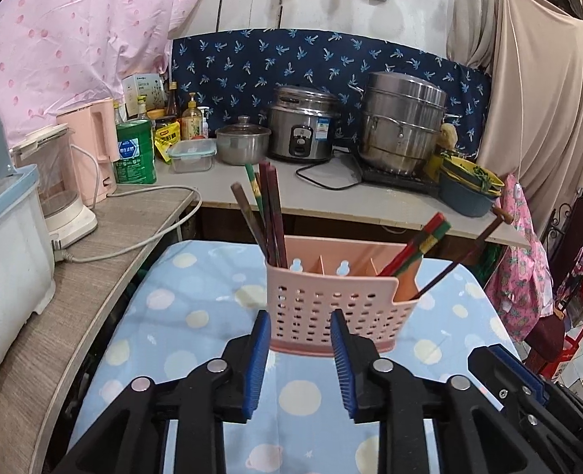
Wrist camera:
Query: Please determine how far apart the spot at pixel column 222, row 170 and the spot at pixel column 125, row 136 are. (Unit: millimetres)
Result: As the crow flies, the spot at pixel column 222, row 170 to the spot at pixel column 125, row 136 is 321 mm.
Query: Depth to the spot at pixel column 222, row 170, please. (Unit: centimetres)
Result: The distance between the lens and the spot at pixel column 222, row 170 is 76.3 cm.
